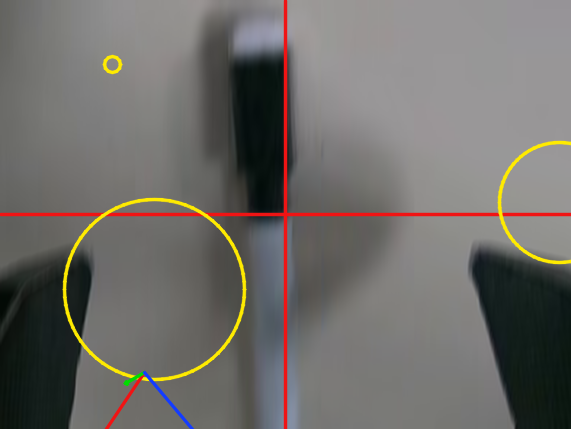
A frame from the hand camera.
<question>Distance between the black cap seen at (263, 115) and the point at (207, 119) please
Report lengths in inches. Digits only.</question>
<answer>0.5</answer>
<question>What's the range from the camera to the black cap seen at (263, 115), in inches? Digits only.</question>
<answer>4.3</answer>
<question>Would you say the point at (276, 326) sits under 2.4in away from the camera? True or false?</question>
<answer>false</answer>
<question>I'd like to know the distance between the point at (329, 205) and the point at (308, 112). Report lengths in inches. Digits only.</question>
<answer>0.8</answer>
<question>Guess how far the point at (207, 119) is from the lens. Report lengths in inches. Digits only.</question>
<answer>4.5</answer>
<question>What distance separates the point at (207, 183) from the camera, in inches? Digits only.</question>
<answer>4.7</answer>
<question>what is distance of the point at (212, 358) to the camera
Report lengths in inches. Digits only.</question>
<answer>5.2</answer>
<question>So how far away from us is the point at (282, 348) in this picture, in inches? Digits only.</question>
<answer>5.1</answer>
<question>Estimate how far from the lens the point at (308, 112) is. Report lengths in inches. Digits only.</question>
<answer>4.4</answer>
